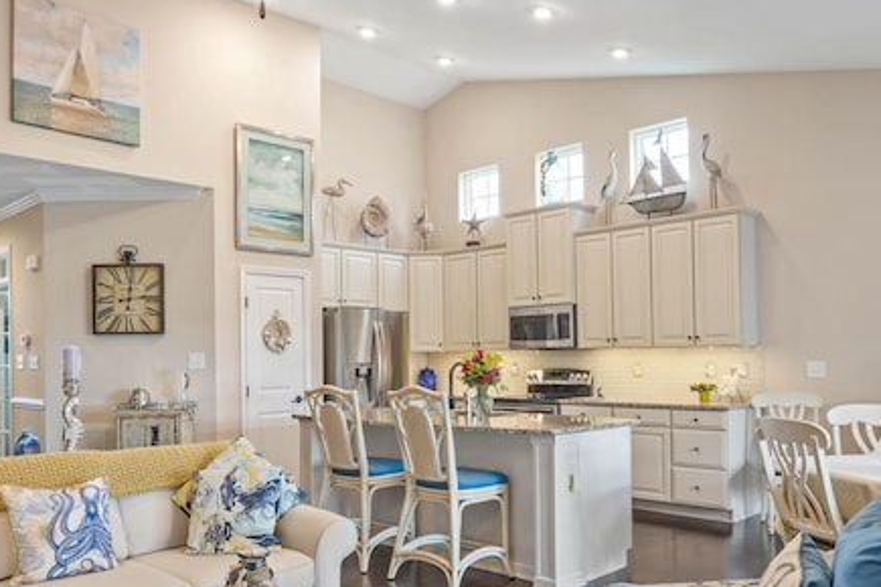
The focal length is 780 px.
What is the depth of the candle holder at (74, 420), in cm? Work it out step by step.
Opposite edges: (71, 381), (73, 450)
Real size ~ 37.5 cm
Size in the image = sqrt((73 - 71)**2 + (450 - 381)**2) = 69 px
Distance from the camera = focal length * real size / size in the image = 780 * 37.5 / 69 = 423.9 cm
